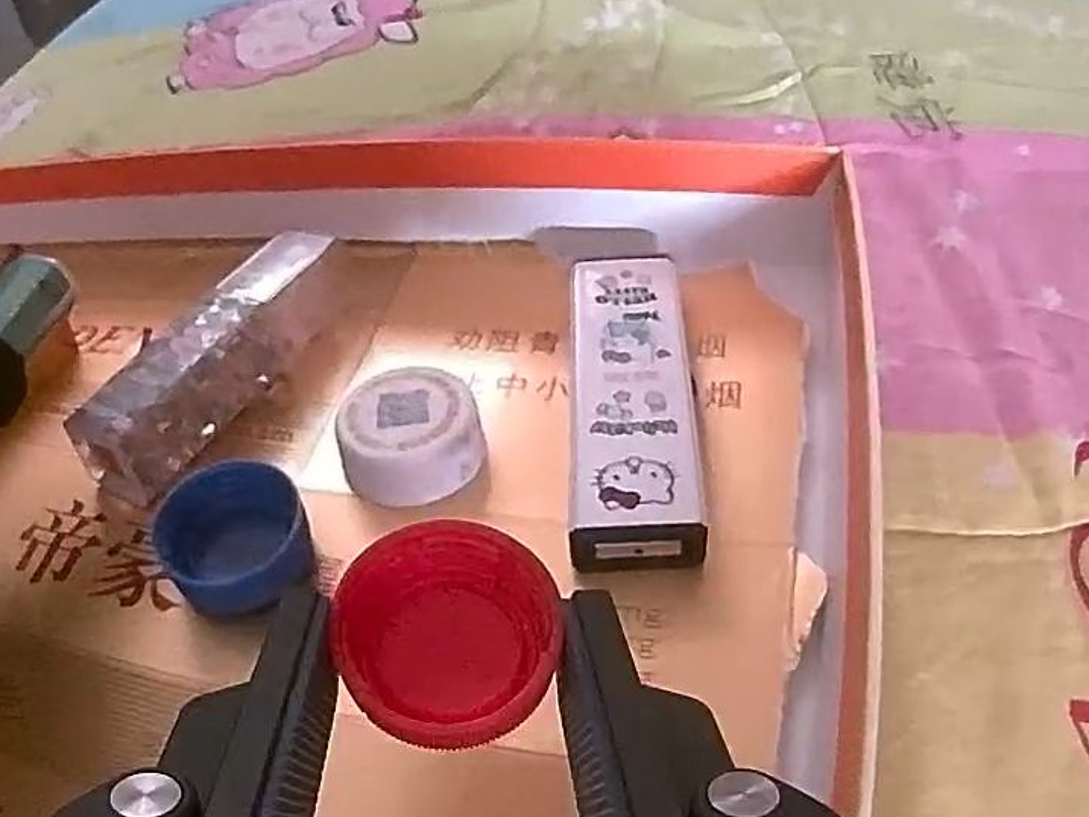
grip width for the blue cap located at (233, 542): 31mm.
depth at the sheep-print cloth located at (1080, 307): 196mm.
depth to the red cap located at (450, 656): 116mm.
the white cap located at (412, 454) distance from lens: 181mm.
